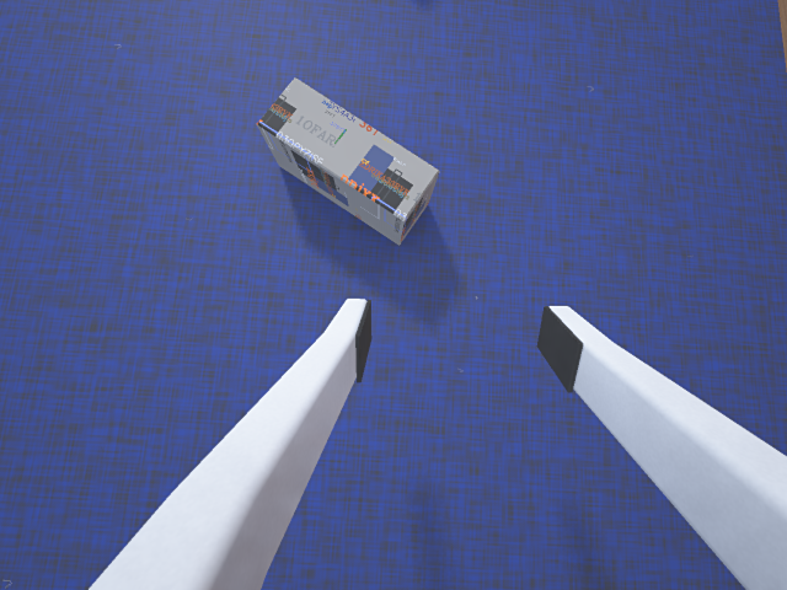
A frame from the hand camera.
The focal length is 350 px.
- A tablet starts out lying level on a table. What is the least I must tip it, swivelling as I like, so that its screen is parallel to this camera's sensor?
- 9 deg.
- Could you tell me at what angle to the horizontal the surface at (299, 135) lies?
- 0 deg.
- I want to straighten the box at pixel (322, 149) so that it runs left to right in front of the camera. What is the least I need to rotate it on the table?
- 34 deg.
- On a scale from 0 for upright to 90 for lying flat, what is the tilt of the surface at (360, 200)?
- 0 deg.
